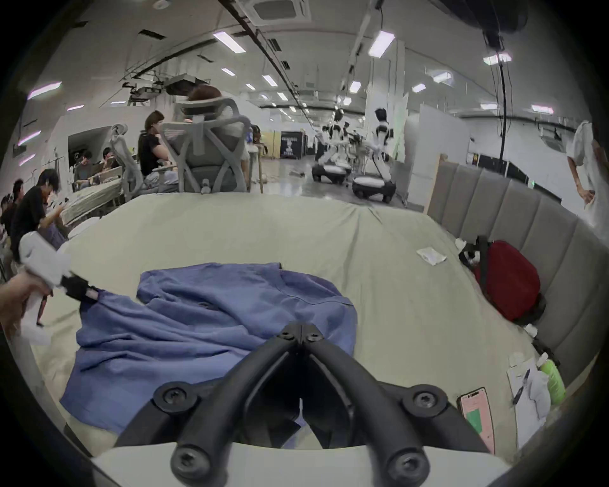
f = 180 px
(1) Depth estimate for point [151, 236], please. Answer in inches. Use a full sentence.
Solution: Relative to the camera, point [151, 236] sits at a depth of 19.3 in.
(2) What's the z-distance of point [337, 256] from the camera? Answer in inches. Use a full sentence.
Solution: Point [337, 256] is at a depth of 18.9 in.
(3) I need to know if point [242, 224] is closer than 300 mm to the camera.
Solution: No
